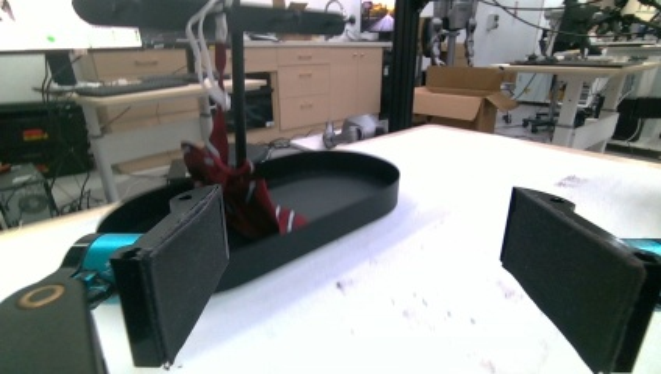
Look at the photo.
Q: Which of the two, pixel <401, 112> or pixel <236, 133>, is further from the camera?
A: pixel <401, 112>
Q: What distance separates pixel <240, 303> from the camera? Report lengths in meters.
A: about 0.22 meters
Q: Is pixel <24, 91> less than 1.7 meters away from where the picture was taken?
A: nope
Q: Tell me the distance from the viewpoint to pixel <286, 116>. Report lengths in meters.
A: about 2.96 meters
